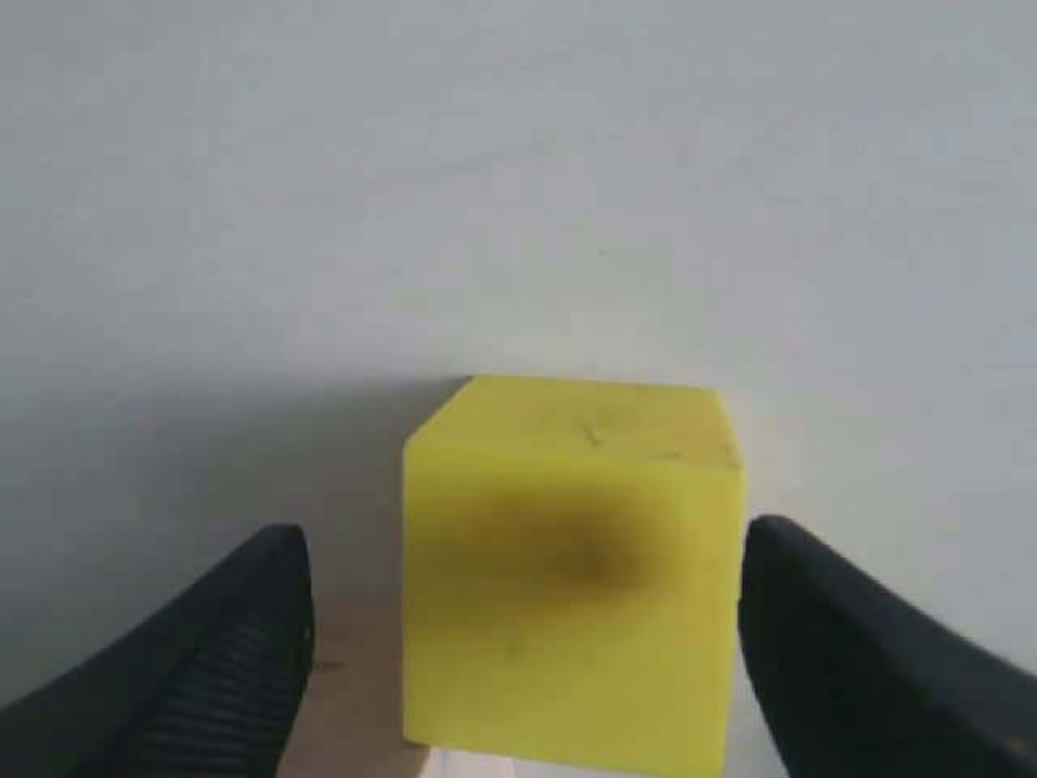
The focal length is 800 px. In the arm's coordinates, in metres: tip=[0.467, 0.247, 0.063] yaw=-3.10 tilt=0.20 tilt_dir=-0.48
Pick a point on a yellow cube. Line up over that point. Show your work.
Yellow cube: at (574, 506)
Spot straight below the gripper: (545, 517)
Offset right in the image ≈ 0.004 m
Offset up in the image ≈ 0.002 m
Image right, in the arm's axes = (cos(yaw), sin(yaw)) = (cos(-3.10), sin(-3.10)) = (-0.999, -0.042)
Image up, in the arm's axes = (-sin(yaw), cos(yaw)) = (0.042, -0.999)
Move = offset right × image right + offset up × image up = 0.004 × (-0.999, -0.042) + 0.002 × (0.042, -0.999) = (-0.004, -0.002) m
Goal = tip + move = (0.467, 0.247) + (-0.004, -0.002) = (0.463, 0.245) m
Length of the move = √((-0.004)² + (-0.002)²) = 0.004 m
Already lined up (within 0.02 m)? 0.004 < 0.02, so yes
